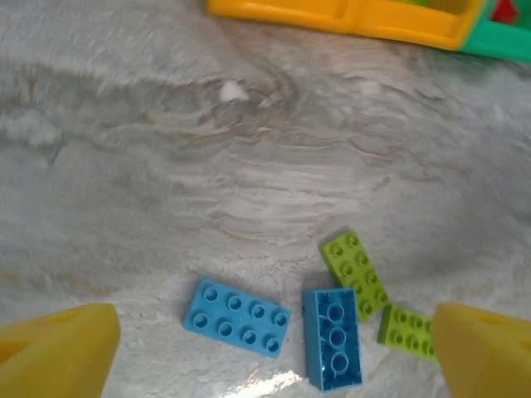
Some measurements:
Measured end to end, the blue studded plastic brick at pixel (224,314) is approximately 6.3 cm.
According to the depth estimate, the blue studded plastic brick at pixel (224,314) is 20.1 cm from the camera.
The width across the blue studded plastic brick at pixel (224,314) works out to 3.1 cm.
